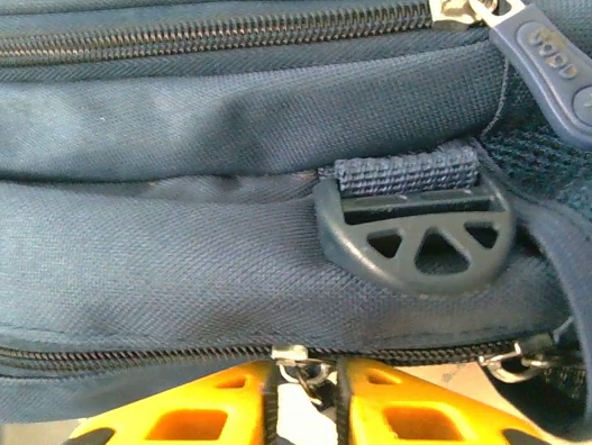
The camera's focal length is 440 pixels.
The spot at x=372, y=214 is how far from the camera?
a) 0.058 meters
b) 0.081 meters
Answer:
b
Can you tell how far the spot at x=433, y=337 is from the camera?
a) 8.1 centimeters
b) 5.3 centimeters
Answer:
a
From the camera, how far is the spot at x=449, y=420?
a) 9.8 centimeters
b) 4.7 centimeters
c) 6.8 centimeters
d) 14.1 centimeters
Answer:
c
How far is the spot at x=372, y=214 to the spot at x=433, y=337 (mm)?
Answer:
26 millimeters
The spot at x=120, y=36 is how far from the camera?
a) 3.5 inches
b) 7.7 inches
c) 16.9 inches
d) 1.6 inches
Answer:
a
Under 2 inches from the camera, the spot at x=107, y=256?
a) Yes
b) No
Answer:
b
